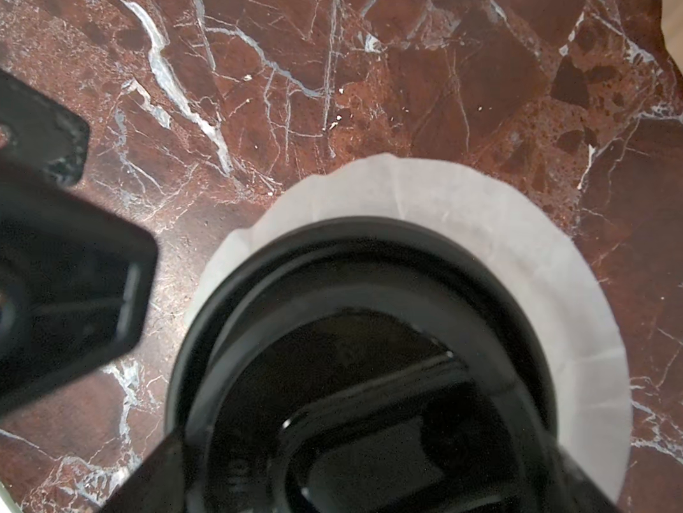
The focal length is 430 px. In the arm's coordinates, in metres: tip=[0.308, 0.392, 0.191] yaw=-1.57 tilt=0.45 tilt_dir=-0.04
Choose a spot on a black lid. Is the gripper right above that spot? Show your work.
Black lid: at (361, 395)
Where the gripper would land: (356, 441)
Error right in the image ~ 0.000 m
Error up in the image ~ 0.015 m
Image right, in the arm's axes = (cos(yaw), sin(yaw)) = (cos(-1.57), sin(-1.57)) = (0.001, -1.000)
Image up, in the arm's axes = (-sin(yaw), cos(yaw)) = (1.000, 0.001)
Move = error right * image right + error up * image up = 0.000 * (0.001, -1.000) + 0.015 * (1.000, 0.001) = (0.015, 0.000) m
Target = tip + move = (0.308, 0.392) + (0.015, 0.000) = (0.323, 0.392) m
Length of the move = sqrt(0.015**2 + 0.000**2) = 0.015 m
Lined up (within 0.02 m)? 0.015 < 0.02, so yes
